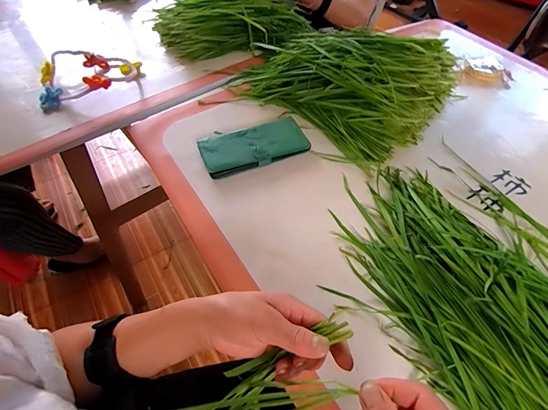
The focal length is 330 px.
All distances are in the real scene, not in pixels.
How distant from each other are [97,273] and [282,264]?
1.005 m

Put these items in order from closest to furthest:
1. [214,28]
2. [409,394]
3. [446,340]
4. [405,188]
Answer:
[409,394]
[446,340]
[405,188]
[214,28]

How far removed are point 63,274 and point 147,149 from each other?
2.848 feet

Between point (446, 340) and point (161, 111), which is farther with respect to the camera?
point (161, 111)

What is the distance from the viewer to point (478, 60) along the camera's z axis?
659mm

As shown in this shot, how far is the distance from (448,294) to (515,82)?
52.5 centimetres

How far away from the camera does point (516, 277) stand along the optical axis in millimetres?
339

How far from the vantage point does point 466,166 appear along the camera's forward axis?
501 millimetres

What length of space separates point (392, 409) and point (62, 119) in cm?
62.5

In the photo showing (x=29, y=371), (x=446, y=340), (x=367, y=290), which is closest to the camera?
(x=29, y=371)

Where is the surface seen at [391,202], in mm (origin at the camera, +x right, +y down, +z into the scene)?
(160, -4, 444)

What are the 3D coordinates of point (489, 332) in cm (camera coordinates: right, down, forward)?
(21.5, 12.7, 32.5)

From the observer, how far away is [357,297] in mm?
373

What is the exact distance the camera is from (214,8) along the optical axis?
0.651 meters

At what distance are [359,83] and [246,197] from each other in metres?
0.245

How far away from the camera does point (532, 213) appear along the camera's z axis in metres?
0.451

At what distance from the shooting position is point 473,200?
0.461 m

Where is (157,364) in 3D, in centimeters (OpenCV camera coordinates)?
(-11.4, 15.7, 32.1)

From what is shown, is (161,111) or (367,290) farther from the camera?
(161,111)

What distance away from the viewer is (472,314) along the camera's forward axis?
337 millimetres

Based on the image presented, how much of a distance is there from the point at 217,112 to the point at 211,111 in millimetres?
13

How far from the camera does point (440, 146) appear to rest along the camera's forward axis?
52.2cm

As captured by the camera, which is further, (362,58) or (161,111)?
(161,111)
